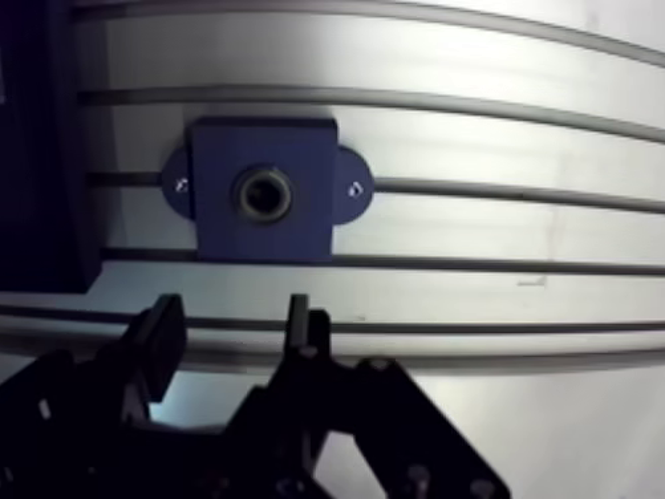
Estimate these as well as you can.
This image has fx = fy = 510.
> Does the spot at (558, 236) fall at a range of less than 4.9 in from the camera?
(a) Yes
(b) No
(b)
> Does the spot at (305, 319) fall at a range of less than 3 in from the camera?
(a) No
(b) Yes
(a)
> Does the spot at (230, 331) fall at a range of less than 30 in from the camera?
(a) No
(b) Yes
(b)
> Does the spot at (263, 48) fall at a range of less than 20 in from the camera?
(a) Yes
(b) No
(a)
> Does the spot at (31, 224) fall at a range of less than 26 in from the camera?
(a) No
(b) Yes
(b)
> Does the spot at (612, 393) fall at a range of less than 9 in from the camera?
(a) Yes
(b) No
(b)
